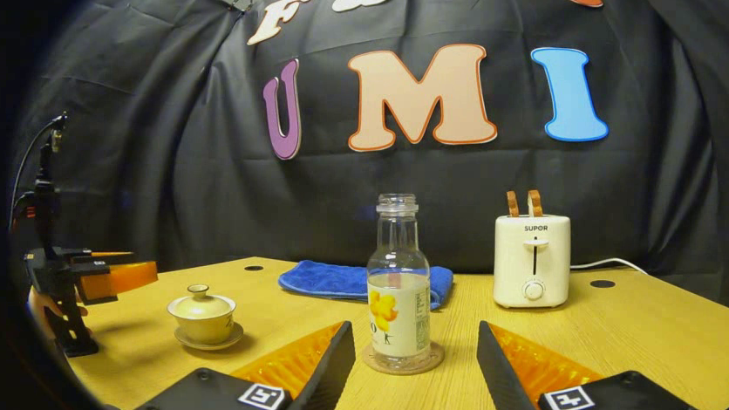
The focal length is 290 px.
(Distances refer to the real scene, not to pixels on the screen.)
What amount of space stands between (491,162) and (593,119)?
285 millimetres

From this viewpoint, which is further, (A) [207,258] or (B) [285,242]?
(A) [207,258]

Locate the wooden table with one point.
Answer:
(651, 338)

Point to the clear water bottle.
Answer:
(398, 295)

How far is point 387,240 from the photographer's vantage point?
25.1cm

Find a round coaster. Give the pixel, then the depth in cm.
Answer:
(403,364), 24.0 cm

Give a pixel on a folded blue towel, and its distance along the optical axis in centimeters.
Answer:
(337, 279), 52.5 centimeters

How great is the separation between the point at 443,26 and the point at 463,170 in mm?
475

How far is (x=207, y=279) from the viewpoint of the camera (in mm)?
601

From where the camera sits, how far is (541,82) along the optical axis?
504 mm

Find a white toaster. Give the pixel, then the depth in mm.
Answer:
(531, 260), 349 mm

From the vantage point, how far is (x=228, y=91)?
3.308 feet

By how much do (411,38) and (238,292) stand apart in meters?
0.831

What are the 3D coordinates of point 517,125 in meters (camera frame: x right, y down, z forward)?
(0.338, -0.210, 0.541)

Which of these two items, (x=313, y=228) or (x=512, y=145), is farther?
(x=313, y=228)

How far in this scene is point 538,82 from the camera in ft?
1.665

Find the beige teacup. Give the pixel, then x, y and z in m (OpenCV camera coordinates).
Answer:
[203,318], at (-0.195, 0.143, 0.260)

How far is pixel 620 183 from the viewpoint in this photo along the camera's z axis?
1.417 ft

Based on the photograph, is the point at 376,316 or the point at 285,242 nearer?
the point at 376,316

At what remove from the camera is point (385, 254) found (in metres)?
0.247

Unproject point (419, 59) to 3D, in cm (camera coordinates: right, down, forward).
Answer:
(12.6, -43.5, 63.6)

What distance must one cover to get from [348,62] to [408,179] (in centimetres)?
44.7

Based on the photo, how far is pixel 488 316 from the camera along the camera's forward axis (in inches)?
14.28
